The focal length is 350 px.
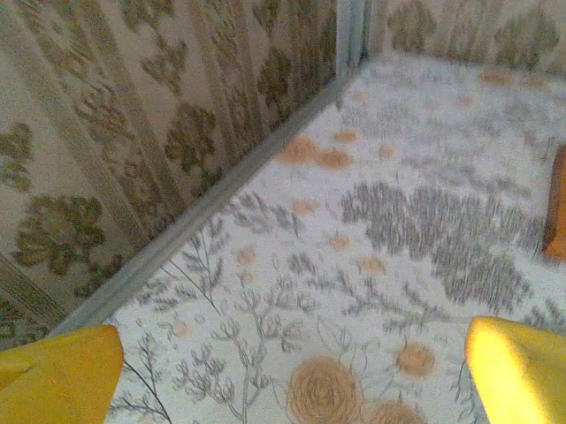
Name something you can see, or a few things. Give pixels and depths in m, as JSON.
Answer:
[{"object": "flowered worktop", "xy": [355, 266], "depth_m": 0.240}, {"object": "patterned side wall", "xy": [106, 132], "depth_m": 0.261}]

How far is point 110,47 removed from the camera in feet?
0.791

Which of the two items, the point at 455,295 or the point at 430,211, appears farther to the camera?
the point at 430,211

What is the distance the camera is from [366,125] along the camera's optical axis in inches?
14.08

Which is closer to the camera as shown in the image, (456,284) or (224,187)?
(456,284)

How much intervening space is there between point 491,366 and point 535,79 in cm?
43.6

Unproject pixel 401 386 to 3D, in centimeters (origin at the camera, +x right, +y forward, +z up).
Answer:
(6.3, 18.5, -9.4)

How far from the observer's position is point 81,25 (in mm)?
221

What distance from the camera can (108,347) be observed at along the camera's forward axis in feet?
0.293

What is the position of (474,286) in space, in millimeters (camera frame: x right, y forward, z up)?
(122, 222, -48)

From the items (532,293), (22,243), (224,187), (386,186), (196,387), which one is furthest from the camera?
(224,187)

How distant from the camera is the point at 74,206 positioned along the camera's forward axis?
0.851 feet

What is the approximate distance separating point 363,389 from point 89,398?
0.481 feet

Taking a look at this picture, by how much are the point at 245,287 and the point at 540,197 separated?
0.788 feet

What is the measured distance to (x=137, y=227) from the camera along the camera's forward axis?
315 millimetres

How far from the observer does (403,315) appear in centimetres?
21.3

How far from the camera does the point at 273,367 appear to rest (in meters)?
0.198

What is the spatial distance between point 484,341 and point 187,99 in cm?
30.1
